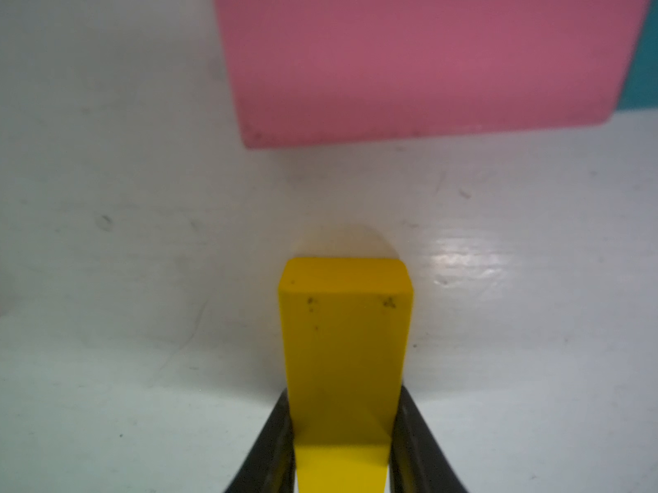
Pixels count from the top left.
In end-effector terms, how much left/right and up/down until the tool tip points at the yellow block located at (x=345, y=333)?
0.001 m left and 0.042 m up to line up with the yellow block located at (x=345, y=333).

